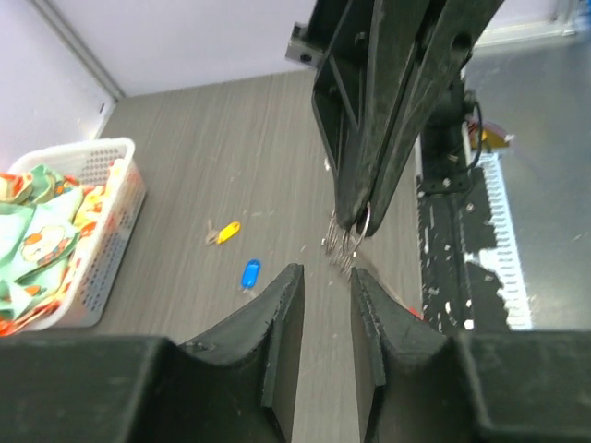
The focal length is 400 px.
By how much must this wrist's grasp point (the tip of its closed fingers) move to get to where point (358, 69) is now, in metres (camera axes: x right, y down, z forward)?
(0.018, -0.087, 0.030)

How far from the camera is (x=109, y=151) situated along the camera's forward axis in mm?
749

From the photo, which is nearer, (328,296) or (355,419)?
(355,419)

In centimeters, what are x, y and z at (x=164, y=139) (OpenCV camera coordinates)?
(-27.5, -17.4, 87.6)

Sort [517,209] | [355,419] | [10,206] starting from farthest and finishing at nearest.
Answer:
[10,206]
[517,209]
[355,419]

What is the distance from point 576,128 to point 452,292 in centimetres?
34.3

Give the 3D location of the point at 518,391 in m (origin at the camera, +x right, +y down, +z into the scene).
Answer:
(0.018, 0.014, 0.030)

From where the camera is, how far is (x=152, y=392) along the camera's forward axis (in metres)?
0.03

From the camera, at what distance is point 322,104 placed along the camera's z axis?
0.19 metres

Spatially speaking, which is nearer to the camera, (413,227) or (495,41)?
(413,227)

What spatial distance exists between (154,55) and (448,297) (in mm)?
820

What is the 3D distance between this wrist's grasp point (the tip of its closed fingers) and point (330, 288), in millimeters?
429

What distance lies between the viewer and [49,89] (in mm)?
880

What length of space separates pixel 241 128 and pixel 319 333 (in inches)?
18.35

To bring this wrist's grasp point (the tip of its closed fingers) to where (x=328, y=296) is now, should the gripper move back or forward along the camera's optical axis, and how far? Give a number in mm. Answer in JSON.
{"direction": "forward", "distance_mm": 414}

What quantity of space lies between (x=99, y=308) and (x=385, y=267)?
45.1 centimetres

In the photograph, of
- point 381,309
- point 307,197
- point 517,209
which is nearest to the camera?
point 381,309

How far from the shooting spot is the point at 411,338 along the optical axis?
0.08 m

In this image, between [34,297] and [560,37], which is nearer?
[34,297]

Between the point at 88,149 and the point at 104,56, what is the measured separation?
32.3 centimetres

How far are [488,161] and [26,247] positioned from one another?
74.9 centimetres

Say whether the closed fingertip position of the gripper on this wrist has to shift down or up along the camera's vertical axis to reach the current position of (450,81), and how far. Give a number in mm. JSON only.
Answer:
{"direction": "up", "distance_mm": 72}

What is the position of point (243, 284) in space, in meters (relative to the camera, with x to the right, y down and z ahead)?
(-0.077, 0.096, 0.613)

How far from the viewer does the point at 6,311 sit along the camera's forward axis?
539 millimetres

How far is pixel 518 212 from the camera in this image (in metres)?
0.54

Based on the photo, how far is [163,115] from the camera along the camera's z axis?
3.050 ft

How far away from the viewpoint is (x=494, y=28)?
75.2 centimetres
